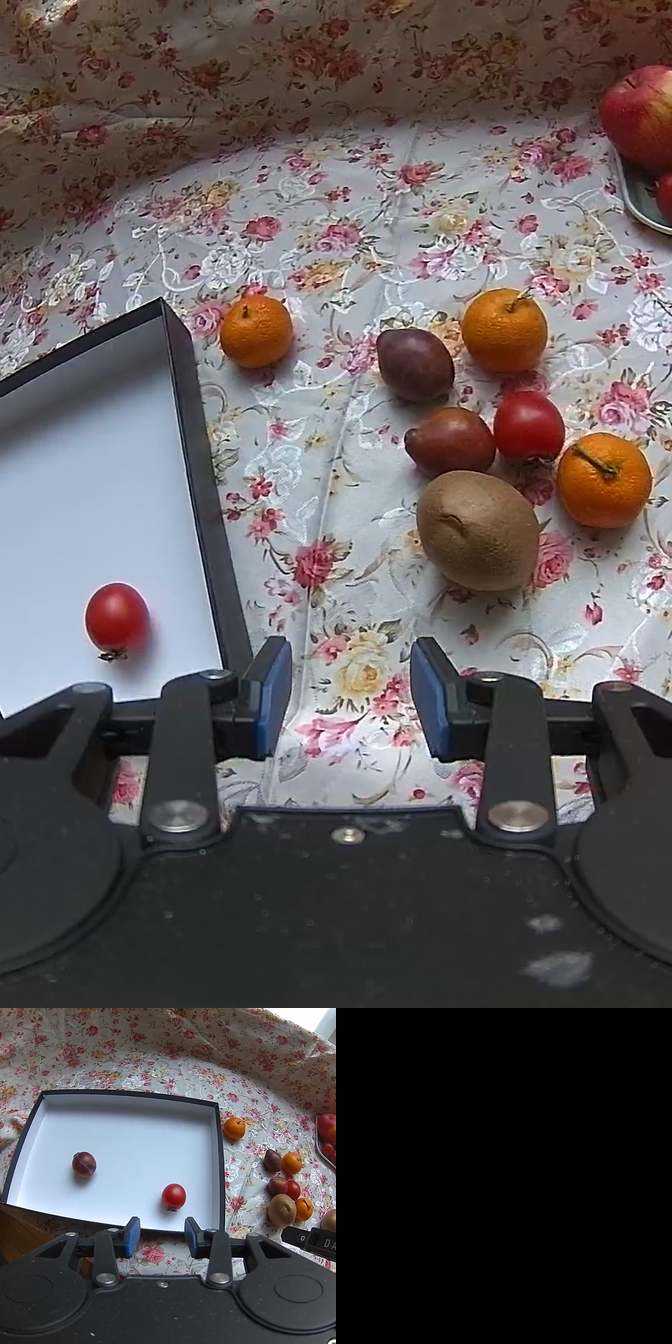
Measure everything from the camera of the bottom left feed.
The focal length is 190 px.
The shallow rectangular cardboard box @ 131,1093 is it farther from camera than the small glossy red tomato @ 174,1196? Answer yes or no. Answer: Yes
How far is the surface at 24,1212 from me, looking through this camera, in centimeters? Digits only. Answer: 25.4
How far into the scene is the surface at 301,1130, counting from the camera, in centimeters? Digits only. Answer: 37.8
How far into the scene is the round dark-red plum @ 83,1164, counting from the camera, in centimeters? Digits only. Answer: 25.4
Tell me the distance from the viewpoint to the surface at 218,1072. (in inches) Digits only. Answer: 15.9
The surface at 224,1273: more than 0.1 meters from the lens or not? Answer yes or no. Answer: No
